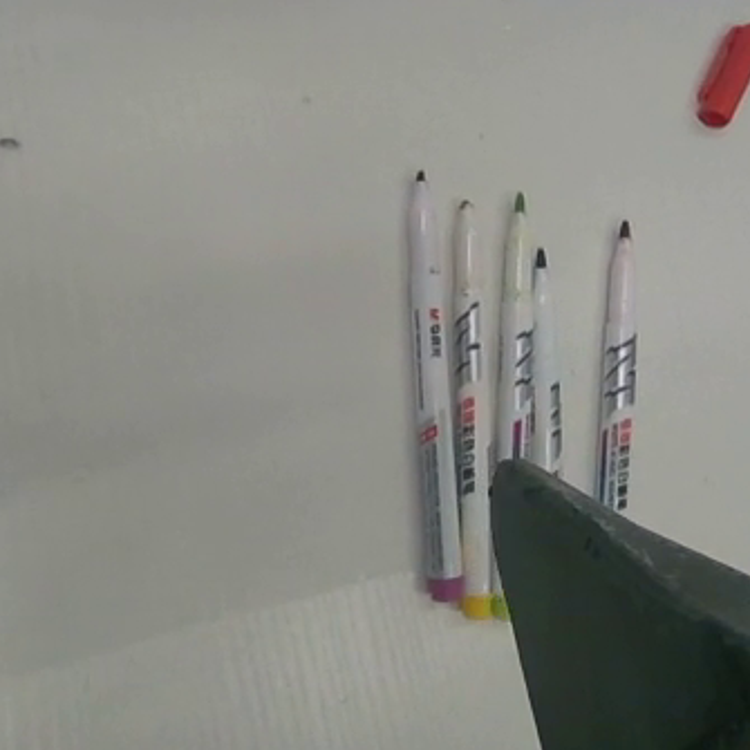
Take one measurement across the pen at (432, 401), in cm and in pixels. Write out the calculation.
Physical size ≈ 13.2 cm
Opposite edges: (417, 173), (446, 600)
Size in the image = √((446 - 417)² + (600 - 173)²) = 428 px
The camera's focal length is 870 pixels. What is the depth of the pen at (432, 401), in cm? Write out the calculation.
Distance from the camera = focal length × physical size / size in the image = 870 × 13.2 / 428 = 26.8 cm
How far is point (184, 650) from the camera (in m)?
0.245
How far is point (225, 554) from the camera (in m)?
0.250
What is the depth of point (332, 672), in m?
0.257
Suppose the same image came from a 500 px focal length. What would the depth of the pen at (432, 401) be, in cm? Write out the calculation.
Distance from the camera = focal length × physical size / size in the image = 500 × 13.2 / 428 = 15.4 cm
